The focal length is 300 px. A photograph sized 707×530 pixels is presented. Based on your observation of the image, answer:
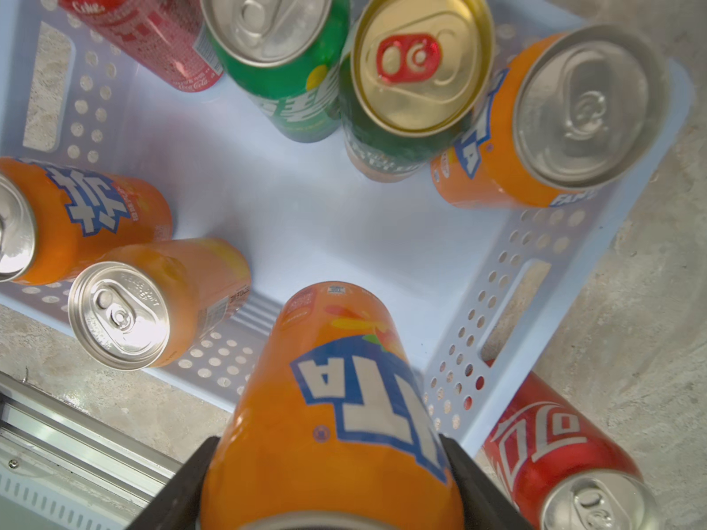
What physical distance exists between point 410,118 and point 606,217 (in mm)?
116

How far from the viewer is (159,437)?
0.282 metres

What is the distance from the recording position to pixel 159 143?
23.6 cm

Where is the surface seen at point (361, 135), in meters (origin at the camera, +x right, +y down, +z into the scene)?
(0.003, -0.054, 0.139)

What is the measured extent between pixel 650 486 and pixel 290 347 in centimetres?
37.3

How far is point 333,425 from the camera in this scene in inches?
2.44

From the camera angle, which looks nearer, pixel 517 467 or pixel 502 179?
pixel 502 179

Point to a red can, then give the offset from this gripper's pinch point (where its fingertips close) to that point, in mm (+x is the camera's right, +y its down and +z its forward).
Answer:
[559,459], offset (115, 39, 69)

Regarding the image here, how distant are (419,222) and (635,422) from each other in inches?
9.69

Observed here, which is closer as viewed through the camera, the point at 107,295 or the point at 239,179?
the point at 107,295

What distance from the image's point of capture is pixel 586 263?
0.169m

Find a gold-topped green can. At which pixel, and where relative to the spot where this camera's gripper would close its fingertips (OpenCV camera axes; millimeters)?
(416,69), offset (32, -127, 32)

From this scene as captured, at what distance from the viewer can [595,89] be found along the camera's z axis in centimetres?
12.5

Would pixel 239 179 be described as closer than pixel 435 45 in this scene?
No

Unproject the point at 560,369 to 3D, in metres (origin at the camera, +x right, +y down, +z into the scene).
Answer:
(0.174, 0.084, 0.265)

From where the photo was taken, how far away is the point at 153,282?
0.456 feet

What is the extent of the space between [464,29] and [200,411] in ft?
1.085

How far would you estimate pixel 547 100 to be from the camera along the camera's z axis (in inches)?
4.96

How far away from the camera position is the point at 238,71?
0.428 feet

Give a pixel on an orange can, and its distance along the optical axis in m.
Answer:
(568, 119), 0.126 m
